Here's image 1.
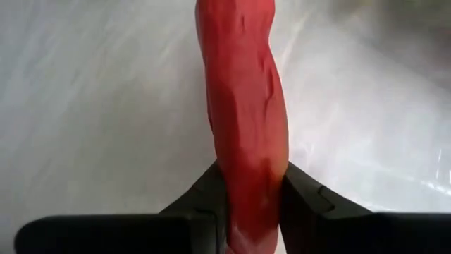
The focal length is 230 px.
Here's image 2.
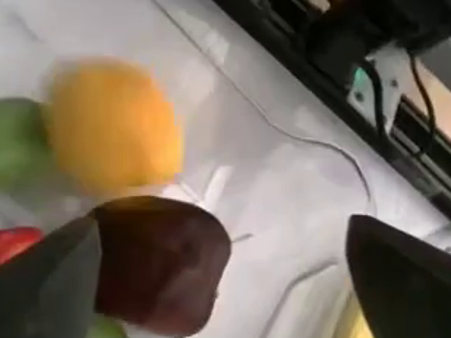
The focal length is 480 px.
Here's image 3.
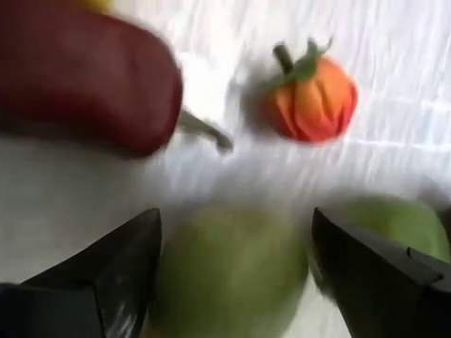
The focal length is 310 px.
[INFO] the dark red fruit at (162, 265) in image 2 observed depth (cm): 21
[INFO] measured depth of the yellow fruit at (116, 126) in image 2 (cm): 25
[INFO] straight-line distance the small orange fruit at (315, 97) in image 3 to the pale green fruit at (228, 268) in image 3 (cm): 6
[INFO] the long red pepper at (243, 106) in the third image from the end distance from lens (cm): 8
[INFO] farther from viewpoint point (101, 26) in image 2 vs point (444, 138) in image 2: point (444, 138) in image 2
